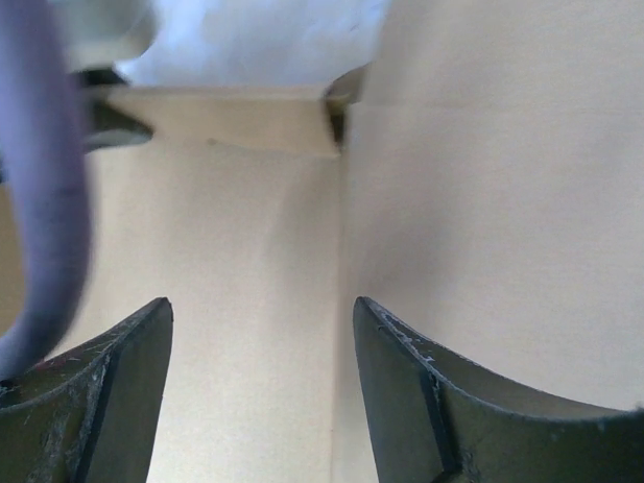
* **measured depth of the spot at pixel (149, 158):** 22.8 cm.
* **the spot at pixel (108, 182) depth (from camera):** 23.3 cm.
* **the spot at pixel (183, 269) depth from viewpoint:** 23.5 cm.
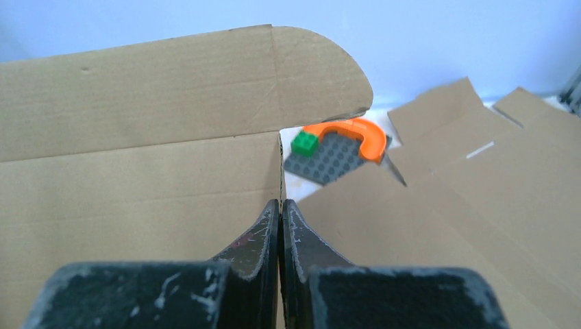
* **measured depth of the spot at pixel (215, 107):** 17.5 cm.
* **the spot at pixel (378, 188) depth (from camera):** 39.2 cm.
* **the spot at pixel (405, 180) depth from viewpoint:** 39.5 cm.
